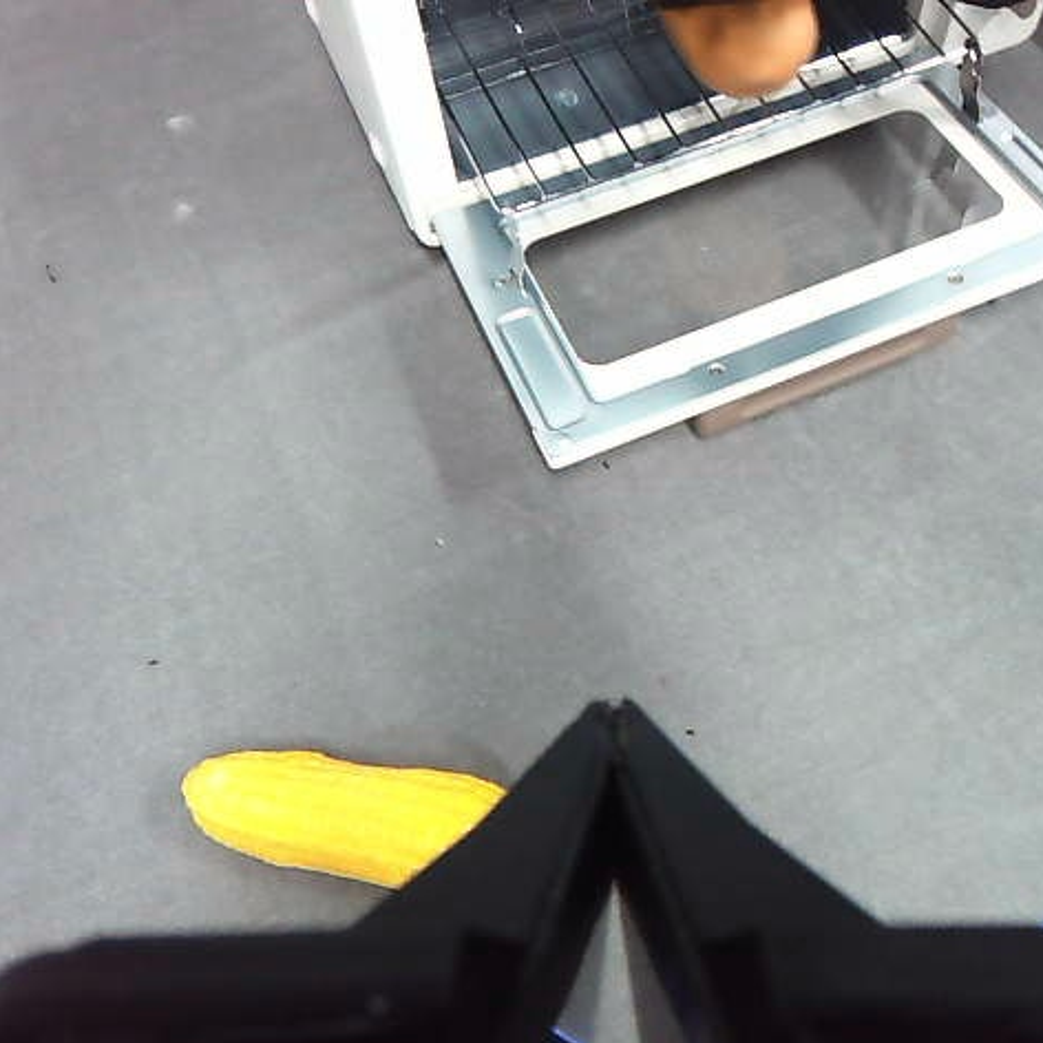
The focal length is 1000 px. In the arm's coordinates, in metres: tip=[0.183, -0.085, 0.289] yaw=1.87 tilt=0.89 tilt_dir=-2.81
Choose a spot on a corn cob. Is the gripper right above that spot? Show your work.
Corn cob: at (341, 809)
Going straight down, the gripper lands at: (653, 1009)
Gap right in the picture ≈ -0.111 m
Gap up in the picture ≈ 0.062 m
Picture right, in the arm's axes = (cos(yaw), sin(yaw)) = (cos(1.87), sin(1.87)) = (-0.295, 0.956)
Picture up, in the arm's axes = (-sin(yaw), cos(yaw)) = (-0.956, -0.295)
Move = gap right × picture right + gap up × picture up = -0.111 × (-0.295, 0.956) + 0.062 × (-0.956, -0.295) = (-0.027, -0.124) m
New position = tip + move = (0.183, -0.085) + (-0.027, -0.124) = (0.156, -0.209) m
Distance to move = √((-0.027)² + (-0.124)²) = 0.127 m
Lined up (within 0.02 m)? 0.127 ≥ 0.02, so no
